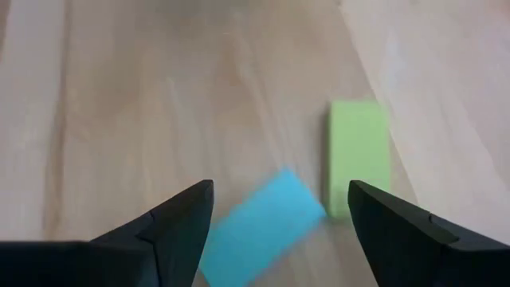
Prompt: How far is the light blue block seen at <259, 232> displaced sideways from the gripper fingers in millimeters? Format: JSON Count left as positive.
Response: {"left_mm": 9}

